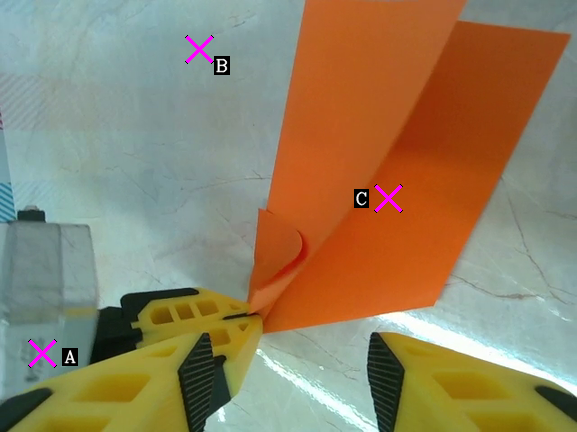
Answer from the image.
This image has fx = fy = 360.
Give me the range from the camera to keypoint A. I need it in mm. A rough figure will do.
roughly 108 mm
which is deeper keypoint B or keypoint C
keypoint B
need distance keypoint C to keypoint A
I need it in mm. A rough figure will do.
roughly 132 mm
